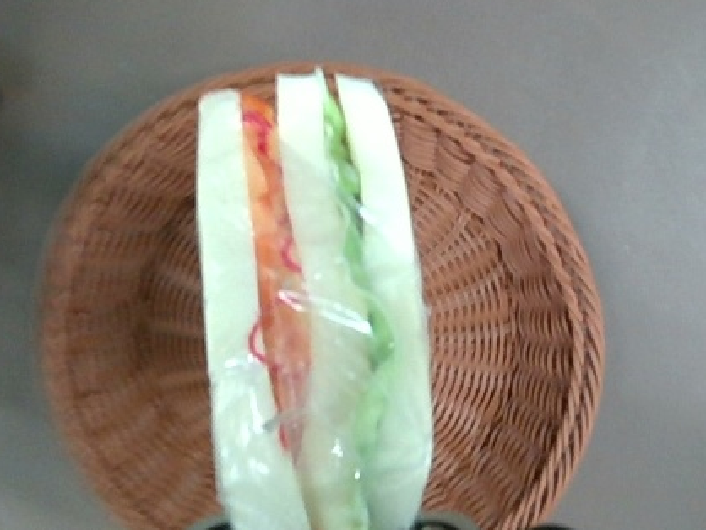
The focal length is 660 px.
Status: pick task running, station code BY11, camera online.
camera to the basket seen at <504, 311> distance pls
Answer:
Estimated at 14.1 inches.
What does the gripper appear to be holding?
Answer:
A wrapped sandwich
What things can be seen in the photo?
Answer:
A wrapped sandwich and a round brown woven basket on a grey surface, with the gripper's tips at the bottom edge.
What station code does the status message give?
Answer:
The station code is BY11.
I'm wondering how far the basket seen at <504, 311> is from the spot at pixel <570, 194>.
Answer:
It comes to 2.9 inches.
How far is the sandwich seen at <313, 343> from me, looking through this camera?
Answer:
Maybe 4.5 inches.
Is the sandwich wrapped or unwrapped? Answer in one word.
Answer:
Wrapped
